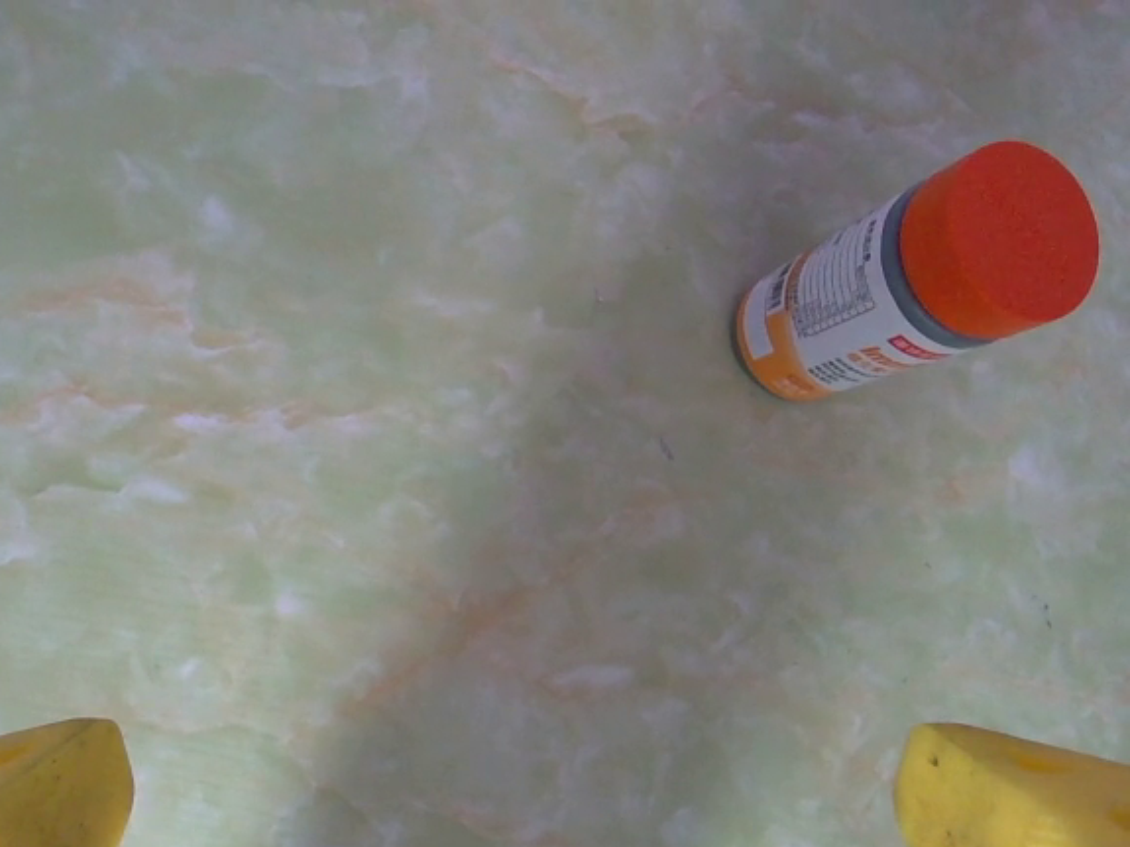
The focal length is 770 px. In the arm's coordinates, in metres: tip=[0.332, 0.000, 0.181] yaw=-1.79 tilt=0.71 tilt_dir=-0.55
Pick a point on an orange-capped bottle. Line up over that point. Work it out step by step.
Orange-capped bottle: at (914, 276)
Where the gripper would land: (375, 637)
Gap right in the picture ≈ 0.138 m
Gap up in the picture ≈ 0.104 m
Picture right, in the arm's axes = (cos(yaw), sin(yaw)) = (cos(-1.79), sin(-1.79)) = (-0.217, -0.976)
Picture up, in the arm's axes = (-sin(yaw), cos(yaw)) = (0.976, -0.217)
Move = gap right · picture right + gap up · picture up = 0.138 · (-0.217, -0.976) + 0.104 · (0.976, -0.217) = (0.072, -0.157) m
New position = tip + move = (0.332, 0.000) + (0.072, -0.157) = (0.404, -0.157) m
Length of the move = √(0.072² + (-0.157)²) = 0.173 m
Lined up before the move (within 0.02 m)? 0.173 ≥ 0.02, so no
